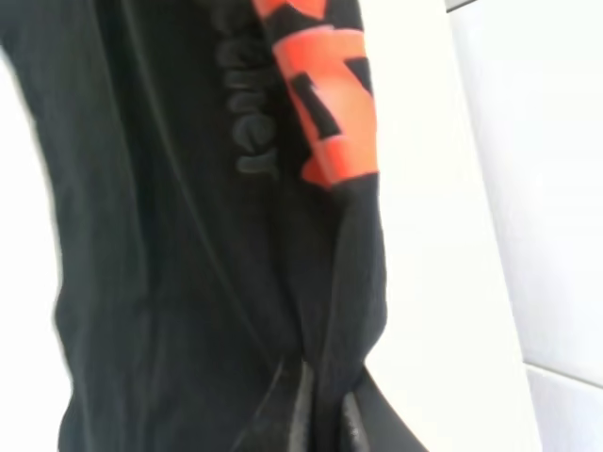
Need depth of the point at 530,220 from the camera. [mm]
555
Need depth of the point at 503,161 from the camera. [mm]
550
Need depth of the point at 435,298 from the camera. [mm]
475
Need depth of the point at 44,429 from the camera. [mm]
349
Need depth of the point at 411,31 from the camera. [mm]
446
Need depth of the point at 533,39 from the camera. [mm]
495
